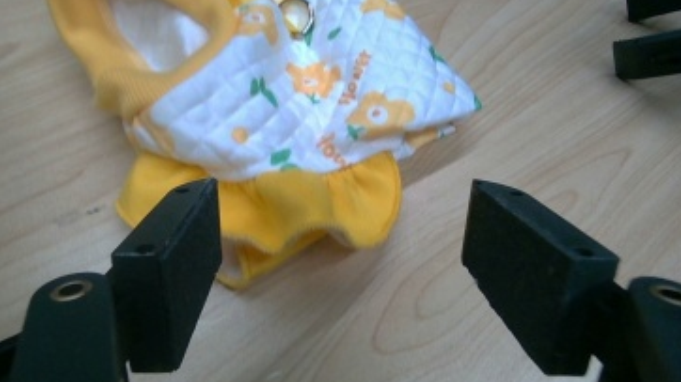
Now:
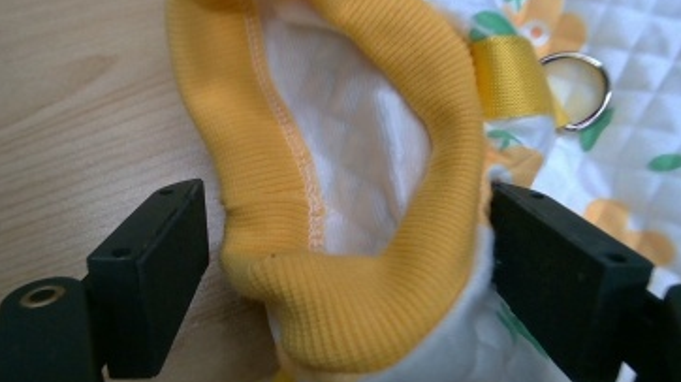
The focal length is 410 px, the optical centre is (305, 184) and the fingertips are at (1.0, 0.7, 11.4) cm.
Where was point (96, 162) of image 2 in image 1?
[14, 96]
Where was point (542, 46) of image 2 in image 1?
out of view
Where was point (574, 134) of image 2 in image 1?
[302, 37]
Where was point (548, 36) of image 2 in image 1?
out of view
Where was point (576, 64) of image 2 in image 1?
[295, 3]
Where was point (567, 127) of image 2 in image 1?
[297, 32]
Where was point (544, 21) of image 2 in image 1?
out of view
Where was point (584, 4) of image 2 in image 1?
out of view
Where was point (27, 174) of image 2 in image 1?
out of view
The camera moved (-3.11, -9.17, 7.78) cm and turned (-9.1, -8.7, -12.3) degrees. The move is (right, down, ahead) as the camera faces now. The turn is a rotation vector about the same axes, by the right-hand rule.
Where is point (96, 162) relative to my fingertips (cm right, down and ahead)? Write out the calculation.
Same point in image 1: (14, 96)
Lens distortion: small
With the camera's turn undone = (14, 96) rotated by (9.1, 8.7, 12.3) degrees = (116, -17)
Parallax in y = -17 - 162 = -179 px
Pixels from centre = -17 - 184 = -201 px
Depth = (focal length * move down - pixels from centre * move ahead) / parallax = (410 * (-9.17) - (-201) * 7.78) / (-179) = (-3759.7 - (-1563.78)) / (-179) = -2195.92 / (-179) = 12.3 cm
Right of the camera = (x - centre x) * depth / focal length = (96 - 305) * 12.3 / 410 = -6.3 cm
Down from the camera = (y - centre y) * depth / focal length = (162 - 184) * 12.3 / 410 = -0.7 cm
Offset = (right, down, depth) - fingertips = (-6.3, -0.7, 12.3) - (1.0, 0.7, 11.4) = (-7.3, -1.4, 0.9) cm
Between the fingers? no
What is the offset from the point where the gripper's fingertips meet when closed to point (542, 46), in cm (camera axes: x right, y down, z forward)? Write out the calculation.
Same point in image 1: out of view, so can't triangulate
Estimated depth: about 12.9 cm
Right of the camera: about 7.6 cm
Down from the camera: about -4.4 cm
Offset = (right, down, depth) - fingertips = (7.6, -4.4, 12.9) - (1.0, 0.7, 11.4) = (6.6, -5.1, 1.5) cm
Between the fingers? no
